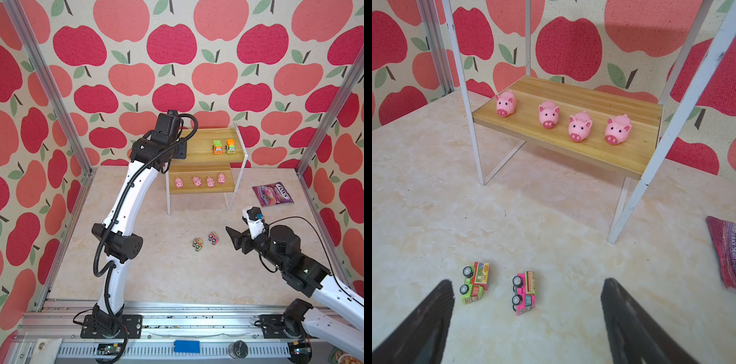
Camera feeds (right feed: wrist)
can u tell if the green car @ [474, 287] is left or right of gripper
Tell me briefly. Left!
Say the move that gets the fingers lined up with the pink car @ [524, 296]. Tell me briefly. Shift 0.0 inches to the left and 7.1 inches down.
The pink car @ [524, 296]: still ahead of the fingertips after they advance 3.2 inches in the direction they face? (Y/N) Y
